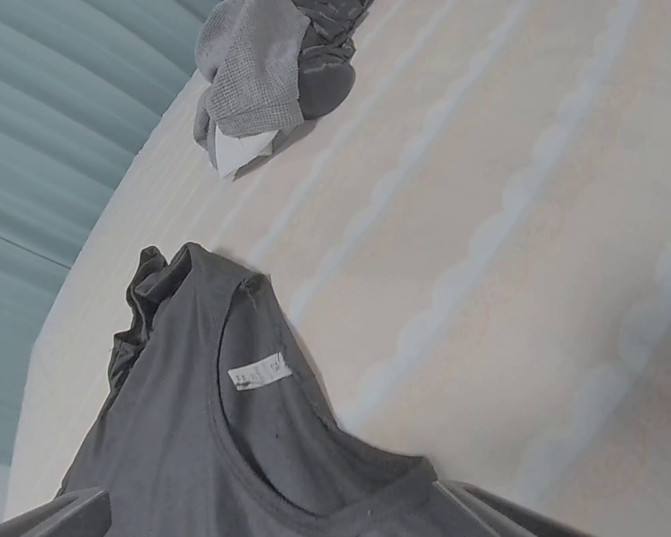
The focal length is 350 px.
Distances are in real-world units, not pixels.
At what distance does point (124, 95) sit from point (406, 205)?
4.759 ft

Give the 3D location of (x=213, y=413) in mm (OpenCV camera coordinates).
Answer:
(-74, 90, 198)

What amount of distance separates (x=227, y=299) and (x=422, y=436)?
0.151 metres

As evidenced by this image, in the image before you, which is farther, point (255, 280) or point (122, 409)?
point (122, 409)

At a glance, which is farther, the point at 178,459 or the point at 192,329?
the point at 192,329

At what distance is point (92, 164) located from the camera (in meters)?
1.204

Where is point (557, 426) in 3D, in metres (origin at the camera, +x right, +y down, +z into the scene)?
(0.081, 0.052, 0.110)

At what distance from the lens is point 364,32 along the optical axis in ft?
1.132

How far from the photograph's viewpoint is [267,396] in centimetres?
18.5

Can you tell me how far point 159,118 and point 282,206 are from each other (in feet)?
4.381

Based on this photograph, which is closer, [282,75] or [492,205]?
[492,205]

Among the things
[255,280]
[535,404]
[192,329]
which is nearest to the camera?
[535,404]

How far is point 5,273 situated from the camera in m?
1.132

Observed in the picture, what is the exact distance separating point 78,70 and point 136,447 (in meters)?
1.449

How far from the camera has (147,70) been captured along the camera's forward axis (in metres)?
1.179

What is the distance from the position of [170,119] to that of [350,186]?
84.6 cm

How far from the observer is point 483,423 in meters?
0.126

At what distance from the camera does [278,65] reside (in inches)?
11.07

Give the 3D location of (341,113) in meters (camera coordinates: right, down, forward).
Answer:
(0.009, -0.131, 0.293)

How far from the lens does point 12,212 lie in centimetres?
107.0

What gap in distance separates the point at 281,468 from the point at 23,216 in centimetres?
160.9

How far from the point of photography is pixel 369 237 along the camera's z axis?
0.207 meters

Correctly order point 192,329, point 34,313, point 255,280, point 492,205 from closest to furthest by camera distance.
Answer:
1. point 492,205
2. point 255,280
3. point 192,329
4. point 34,313
